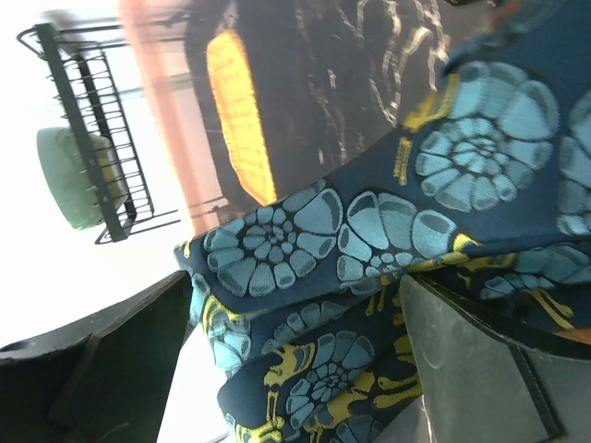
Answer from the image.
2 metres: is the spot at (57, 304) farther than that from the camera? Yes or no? No.
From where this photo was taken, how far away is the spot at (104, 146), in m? 0.496 metres.
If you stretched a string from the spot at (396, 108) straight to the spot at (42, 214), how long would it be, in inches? 33.3 inches.
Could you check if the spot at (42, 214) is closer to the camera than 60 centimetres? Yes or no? No.
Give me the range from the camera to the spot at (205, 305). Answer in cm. 13.3 centimetres.
